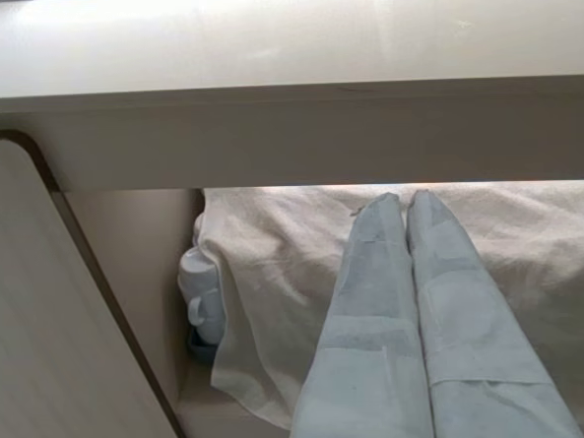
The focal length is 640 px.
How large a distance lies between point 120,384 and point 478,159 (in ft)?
1.727

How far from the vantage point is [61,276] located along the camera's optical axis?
674mm

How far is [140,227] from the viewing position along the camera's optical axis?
2.496 feet

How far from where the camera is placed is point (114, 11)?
0.662 metres

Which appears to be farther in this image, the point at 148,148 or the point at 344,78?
the point at 148,148

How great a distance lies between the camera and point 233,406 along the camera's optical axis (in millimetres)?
862

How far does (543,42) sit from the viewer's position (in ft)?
1.615

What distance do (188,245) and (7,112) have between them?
0.376m

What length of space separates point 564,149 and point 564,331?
0.340 metres

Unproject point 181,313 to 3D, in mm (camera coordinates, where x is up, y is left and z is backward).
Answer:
(-129, 147, -879)

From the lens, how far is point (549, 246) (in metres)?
0.746

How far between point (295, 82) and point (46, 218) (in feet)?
0.924

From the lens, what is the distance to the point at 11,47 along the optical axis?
62.4cm

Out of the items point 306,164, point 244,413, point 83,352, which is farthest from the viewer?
point 244,413

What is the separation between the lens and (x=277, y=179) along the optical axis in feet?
1.842

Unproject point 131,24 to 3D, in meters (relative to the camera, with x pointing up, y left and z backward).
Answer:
(0.184, 0.150, -0.630)

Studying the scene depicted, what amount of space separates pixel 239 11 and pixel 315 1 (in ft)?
0.237

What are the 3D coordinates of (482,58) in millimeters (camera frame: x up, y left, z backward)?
(124, -147, -486)

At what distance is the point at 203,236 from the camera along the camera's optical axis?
849 millimetres

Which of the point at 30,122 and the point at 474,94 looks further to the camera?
the point at 30,122

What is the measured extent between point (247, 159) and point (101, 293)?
0.811ft

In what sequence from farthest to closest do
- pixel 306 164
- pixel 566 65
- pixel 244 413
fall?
pixel 244 413 > pixel 306 164 > pixel 566 65

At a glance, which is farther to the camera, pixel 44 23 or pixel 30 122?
pixel 44 23
